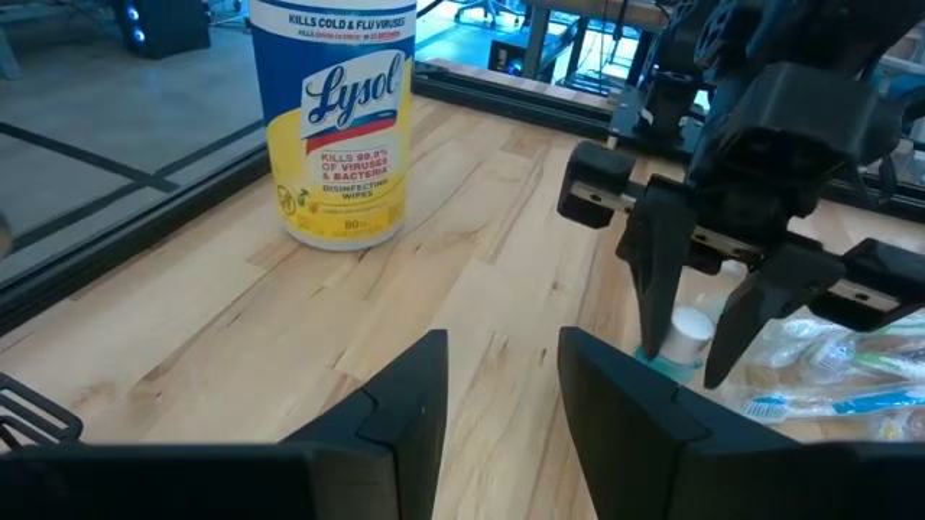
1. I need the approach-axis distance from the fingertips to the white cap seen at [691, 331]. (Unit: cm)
10.5
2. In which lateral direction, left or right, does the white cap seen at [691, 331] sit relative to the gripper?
right
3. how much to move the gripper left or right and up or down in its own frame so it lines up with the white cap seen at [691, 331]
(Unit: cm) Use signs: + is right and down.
(9.9, 5.3)
